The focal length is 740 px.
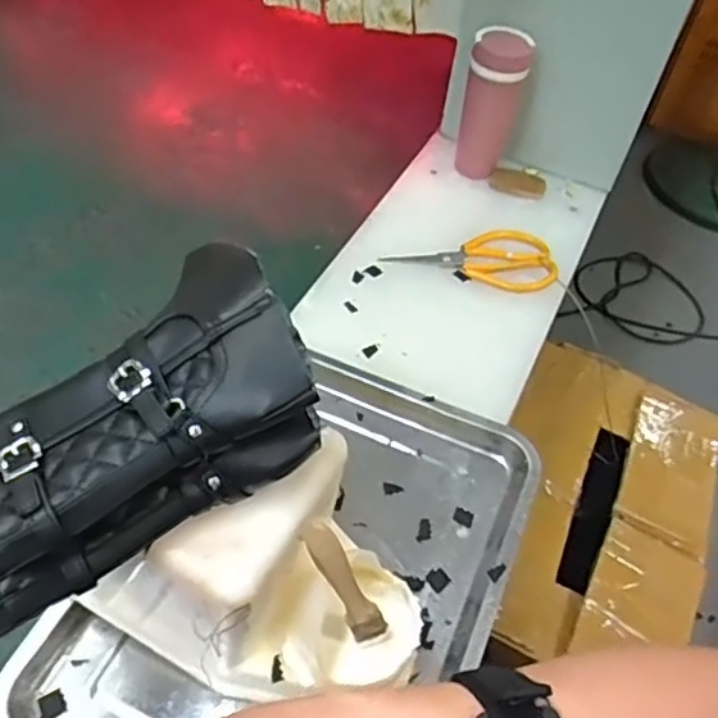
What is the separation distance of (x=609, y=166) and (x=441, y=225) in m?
0.320

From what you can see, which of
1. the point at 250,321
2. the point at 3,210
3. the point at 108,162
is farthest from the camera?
the point at 108,162

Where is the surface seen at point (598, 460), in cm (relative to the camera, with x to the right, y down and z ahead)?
(41.0, 17.5, 126.2)

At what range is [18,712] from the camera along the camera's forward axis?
0.485 m

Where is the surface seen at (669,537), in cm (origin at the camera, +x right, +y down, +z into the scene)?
(51.3, 29.5, 121.3)

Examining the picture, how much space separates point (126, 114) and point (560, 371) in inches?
34.93

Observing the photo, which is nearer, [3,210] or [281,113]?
[3,210]

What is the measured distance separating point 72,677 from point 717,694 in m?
0.417

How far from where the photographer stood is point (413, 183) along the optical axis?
36.02 inches

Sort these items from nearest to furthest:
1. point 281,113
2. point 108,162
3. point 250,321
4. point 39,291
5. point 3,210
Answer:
1. point 250,321
2. point 39,291
3. point 3,210
4. point 108,162
5. point 281,113

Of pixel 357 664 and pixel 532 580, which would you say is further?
pixel 532 580

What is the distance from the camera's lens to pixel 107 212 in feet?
3.043

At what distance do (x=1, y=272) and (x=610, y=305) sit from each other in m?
1.654

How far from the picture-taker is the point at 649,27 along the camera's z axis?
873 mm

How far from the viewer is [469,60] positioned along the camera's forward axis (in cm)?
85.7

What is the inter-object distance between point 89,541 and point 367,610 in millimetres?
188

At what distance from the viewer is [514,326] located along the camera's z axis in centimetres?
77.5

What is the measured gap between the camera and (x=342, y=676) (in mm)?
484

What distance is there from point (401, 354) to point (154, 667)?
35.9 cm

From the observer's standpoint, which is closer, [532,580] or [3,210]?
[3,210]

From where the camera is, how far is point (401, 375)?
71.5 centimetres

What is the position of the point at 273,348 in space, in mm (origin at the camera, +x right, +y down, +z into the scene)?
(-44, -6, 376)

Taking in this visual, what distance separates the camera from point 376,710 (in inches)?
11.23
